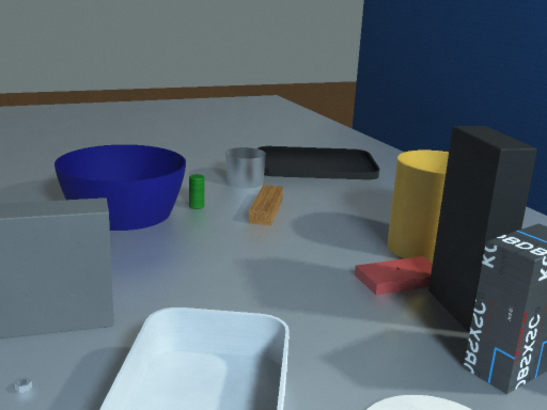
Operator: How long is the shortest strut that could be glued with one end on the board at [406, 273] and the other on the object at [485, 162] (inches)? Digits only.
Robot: 0.3
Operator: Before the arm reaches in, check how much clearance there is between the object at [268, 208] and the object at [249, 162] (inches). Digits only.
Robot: 1.5
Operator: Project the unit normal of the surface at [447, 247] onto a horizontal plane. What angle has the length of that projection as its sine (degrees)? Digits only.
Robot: 90
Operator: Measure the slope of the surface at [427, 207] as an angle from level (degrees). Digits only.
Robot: 90
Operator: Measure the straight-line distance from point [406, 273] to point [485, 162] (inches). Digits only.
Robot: 6.1
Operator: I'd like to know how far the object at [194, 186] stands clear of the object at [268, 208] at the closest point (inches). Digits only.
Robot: 2.5
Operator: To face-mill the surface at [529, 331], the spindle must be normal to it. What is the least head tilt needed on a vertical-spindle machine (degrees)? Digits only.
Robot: 90
